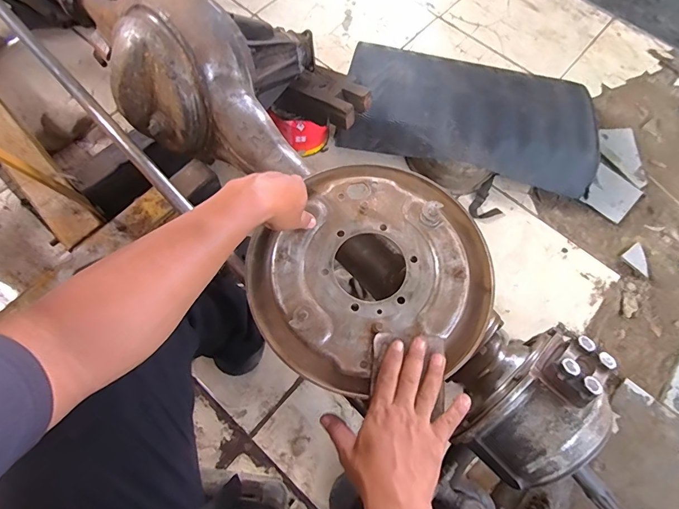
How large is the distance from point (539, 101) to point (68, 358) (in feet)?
3.391

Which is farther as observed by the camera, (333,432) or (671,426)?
(671,426)

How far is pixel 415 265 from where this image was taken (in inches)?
19.46

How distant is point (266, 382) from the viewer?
2.522 ft

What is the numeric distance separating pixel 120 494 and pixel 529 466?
0.425 m

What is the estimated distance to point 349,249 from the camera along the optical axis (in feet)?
1.736

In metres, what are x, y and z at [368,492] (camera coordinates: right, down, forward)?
(0.025, 0.211, 0.350)

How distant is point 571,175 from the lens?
0.913 metres

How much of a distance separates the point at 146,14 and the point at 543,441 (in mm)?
753

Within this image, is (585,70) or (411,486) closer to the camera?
(411,486)

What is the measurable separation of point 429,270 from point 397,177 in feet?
0.476

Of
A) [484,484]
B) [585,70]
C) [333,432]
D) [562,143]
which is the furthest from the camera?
[585,70]

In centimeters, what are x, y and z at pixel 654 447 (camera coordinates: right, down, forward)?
(60.3, 37.1, 78.1)

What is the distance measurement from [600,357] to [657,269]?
68.4 cm

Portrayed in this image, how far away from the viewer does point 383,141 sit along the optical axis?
0.888 m

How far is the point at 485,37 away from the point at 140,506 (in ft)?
4.431

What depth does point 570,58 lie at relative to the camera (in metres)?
1.148

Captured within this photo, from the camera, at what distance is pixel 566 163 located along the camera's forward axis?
90.7cm

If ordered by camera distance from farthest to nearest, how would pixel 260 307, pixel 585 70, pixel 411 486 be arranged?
pixel 585 70, pixel 260 307, pixel 411 486

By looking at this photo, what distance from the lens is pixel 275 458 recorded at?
72.3 cm

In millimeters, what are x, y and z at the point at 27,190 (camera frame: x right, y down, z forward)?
(-571, -117, 681)

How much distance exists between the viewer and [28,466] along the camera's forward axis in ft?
1.065
